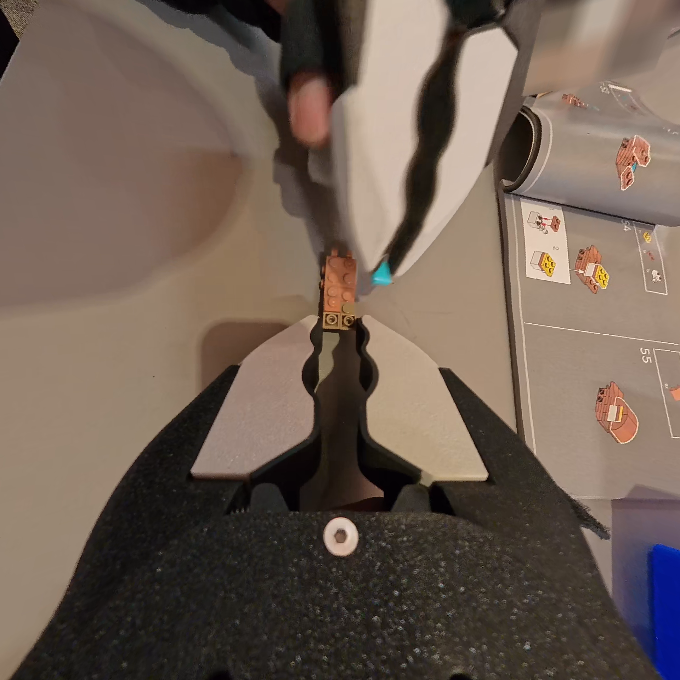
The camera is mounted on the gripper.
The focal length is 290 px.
**Tell me how far it is between pixel (111, 292) and pixel (52, 559). Report lengths in cm.**
11.1 cm.

**Work out which of pixel (11, 151) and pixel (52, 559) is closer to the camera.**
Pixel (52, 559).

**I need to know: is pixel (503, 90) nearer the camera than pixel (111, 292) is? Return a boolean.**
True

**camera to pixel (140, 371) longer than camera to pixel (262, 242)? Return a boolean.**
False

**i need the depth for pixel (255, 324)
Report lengths in cm.**
14.6 cm.

**What is the distance between pixel (140, 371) and pixel (503, 90), measured point to point? Report lengths in cm.**
19.1 cm.

